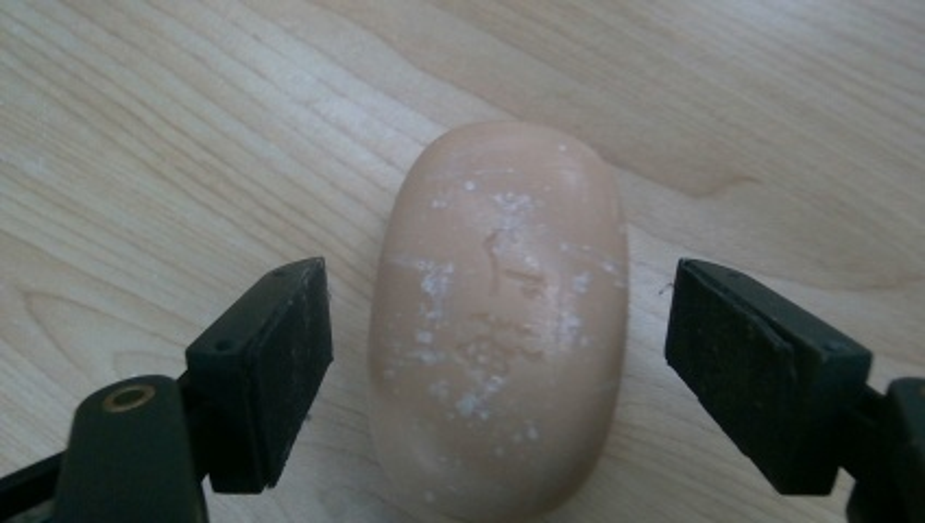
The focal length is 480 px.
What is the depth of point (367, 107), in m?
0.134
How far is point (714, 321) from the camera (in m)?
0.082
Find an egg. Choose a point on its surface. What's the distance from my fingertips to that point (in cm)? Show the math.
Where the fingertips would meet: pixel (499, 288), depth ≈ 11.2 cm
Egg: pixel (498, 299), depth ≈ 9.8 cm
Ahead = object depth − fingertip depth = 9.8 − 11.2 = -1.4 cm
Right of the fingertips ≈ -0.1 cm
Down from the fingertips ≈ 0.1 cm
Total distance = √(ahead² + right² + down²) = √((-1.4)² + (-0.1)² + 0.1²) = 1.4 cm
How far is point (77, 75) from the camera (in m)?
0.138
